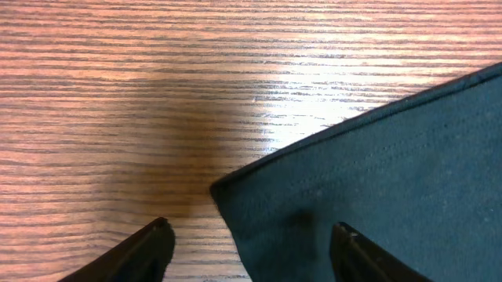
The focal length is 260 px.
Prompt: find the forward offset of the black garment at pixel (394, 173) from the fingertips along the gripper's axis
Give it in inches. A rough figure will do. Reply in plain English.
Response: Projected onto the approach axis, the distance from the fingertips to the black garment at pixel (394, 173) comes to 1 inch.

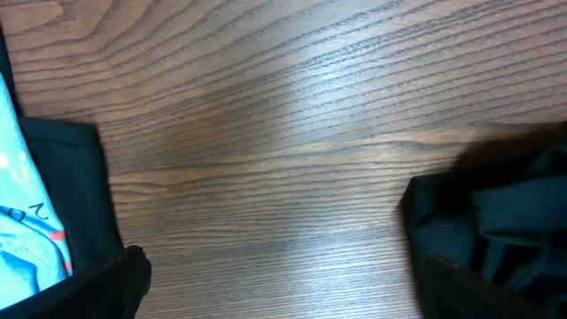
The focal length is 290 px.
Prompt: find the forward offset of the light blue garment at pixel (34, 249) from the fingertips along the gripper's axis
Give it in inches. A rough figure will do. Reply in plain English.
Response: Projected onto the approach axis, the distance from the fingertips to the light blue garment at pixel (34, 249) comes to 3 inches.

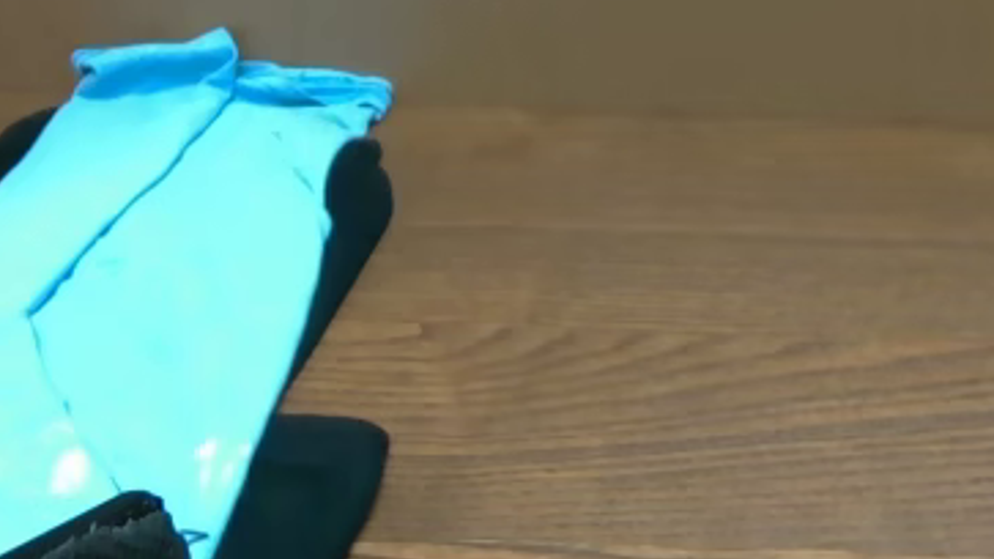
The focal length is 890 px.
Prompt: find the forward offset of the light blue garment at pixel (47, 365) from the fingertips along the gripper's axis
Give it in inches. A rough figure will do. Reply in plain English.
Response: Projected onto the approach axis, the distance from the fingertips to the light blue garment at pixel (47, 365) comes to 8 inches.

